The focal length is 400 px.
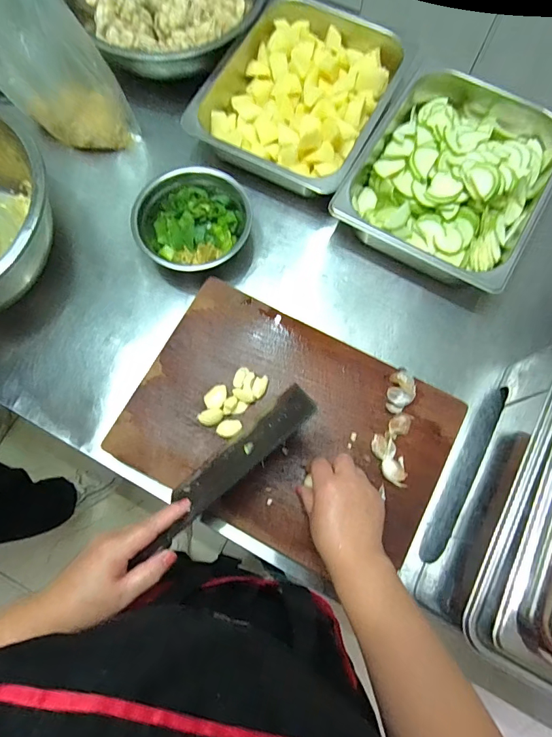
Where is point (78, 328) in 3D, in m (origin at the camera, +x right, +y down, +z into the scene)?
(-0.286, -0.056, 0.591)

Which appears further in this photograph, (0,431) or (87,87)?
(0,431)

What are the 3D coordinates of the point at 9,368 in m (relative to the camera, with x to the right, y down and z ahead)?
(-0.374, 0.002, 0.569)

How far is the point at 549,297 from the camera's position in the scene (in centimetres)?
60.3

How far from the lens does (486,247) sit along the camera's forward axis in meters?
0.581

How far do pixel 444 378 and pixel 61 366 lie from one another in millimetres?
547

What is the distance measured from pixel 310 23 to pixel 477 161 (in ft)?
1.276

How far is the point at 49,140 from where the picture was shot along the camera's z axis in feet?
2.182

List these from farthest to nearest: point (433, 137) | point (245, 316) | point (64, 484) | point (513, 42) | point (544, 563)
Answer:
1. point (513, 42)
2. point (64, 484)
3. point (433, 137)
4. point (245, 316)
5. point (544, 563)

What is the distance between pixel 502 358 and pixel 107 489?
115.0 centimetres

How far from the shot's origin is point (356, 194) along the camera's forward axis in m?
0.634

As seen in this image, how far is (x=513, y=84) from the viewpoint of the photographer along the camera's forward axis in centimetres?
129.3

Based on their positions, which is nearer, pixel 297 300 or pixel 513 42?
pixel 297 300

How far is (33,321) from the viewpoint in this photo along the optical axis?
59.3 centimetres

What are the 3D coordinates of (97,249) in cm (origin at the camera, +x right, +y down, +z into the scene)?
(-27.3, -18.0, 62.9)

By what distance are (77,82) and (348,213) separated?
0.433 m

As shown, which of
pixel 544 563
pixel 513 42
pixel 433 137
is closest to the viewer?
pixel 544 563

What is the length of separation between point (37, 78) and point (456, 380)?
72.3 cm

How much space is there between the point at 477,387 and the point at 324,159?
1.358 ft

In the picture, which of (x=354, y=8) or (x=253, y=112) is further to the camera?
(x=354, y=8)

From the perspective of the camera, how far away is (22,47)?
1.792ft

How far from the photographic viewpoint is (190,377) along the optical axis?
1.753 feet

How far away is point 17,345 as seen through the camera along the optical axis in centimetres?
58.4
